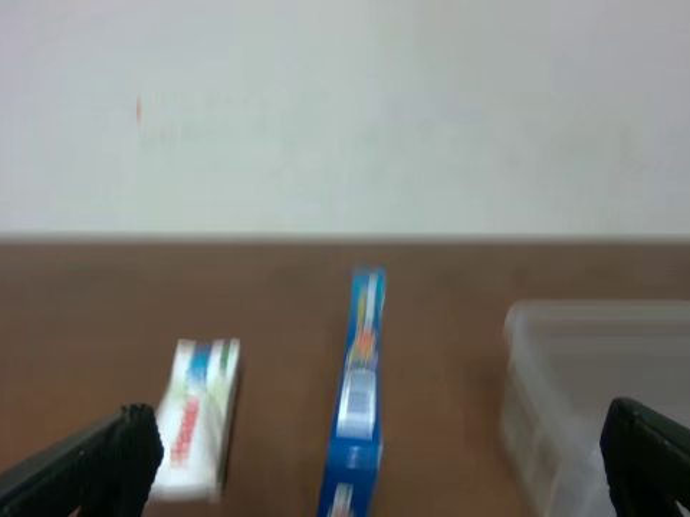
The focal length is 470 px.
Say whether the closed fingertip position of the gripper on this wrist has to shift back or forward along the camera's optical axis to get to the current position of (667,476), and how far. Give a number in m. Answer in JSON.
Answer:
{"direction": "back", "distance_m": 0.023}

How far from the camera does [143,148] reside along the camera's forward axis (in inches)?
22.46

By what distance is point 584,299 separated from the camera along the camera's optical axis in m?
0.52

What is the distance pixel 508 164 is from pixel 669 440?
578 mm

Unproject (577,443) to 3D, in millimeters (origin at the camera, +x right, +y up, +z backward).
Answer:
(119, -95, -232)

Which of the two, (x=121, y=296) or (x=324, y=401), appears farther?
(x=121, y=296)

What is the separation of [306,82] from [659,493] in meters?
0.53

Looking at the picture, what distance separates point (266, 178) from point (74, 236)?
26.9cm

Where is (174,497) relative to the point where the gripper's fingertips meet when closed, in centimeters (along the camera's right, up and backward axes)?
(-11.4, -12.2, -21.2)

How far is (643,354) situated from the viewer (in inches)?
13.86

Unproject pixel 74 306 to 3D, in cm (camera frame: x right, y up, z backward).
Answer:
(-27.9, -5.0, -49.3)

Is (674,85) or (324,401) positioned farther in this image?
(674,85)

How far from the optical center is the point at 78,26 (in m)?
0.51

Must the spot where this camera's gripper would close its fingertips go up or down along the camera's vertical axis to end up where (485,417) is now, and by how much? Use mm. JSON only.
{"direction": "down", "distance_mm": 93}

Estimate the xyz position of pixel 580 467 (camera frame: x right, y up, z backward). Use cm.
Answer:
(12.2, -10.8, -23.4)

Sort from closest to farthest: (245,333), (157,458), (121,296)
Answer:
(157,458) → (245,333) → (121,296)

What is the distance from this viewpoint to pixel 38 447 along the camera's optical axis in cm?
34.0

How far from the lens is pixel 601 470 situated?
225 mm

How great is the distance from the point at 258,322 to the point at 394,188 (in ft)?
0.84

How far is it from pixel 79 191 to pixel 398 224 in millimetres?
406

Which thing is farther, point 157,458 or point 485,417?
point 485,417

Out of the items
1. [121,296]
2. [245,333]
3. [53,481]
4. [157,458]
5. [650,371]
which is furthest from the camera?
[121,296]

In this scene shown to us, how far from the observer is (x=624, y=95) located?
0.57 meters

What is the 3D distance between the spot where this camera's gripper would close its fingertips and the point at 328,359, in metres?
0.34

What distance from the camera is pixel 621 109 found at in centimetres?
57.7

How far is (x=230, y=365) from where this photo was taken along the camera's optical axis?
373 millimetres

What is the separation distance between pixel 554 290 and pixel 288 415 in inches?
13.59
